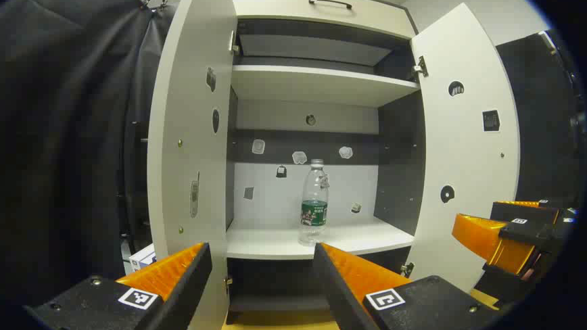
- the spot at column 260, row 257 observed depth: 41.4 cm.
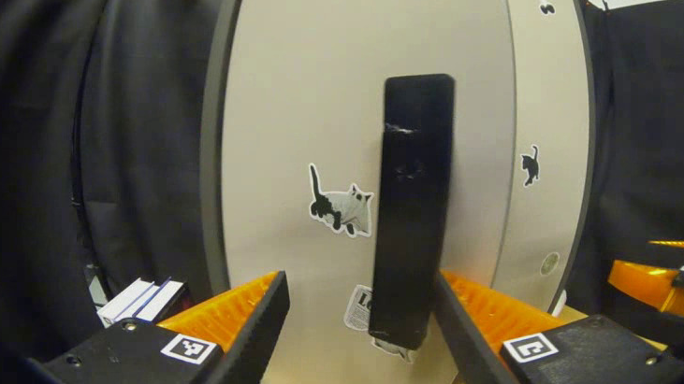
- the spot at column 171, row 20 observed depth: 48.7 cm.
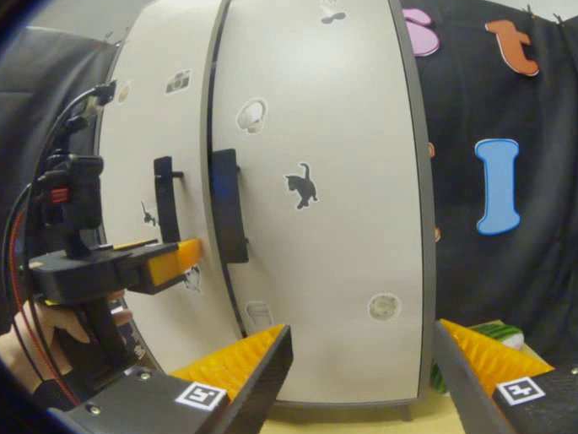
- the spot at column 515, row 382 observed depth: 5.2 cm.
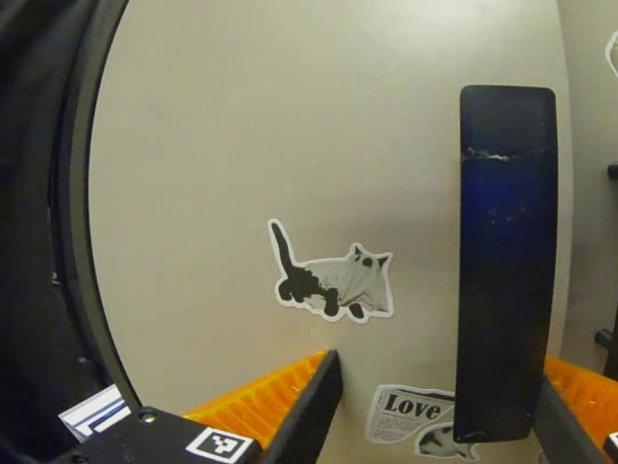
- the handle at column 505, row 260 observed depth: 9.4 cm.
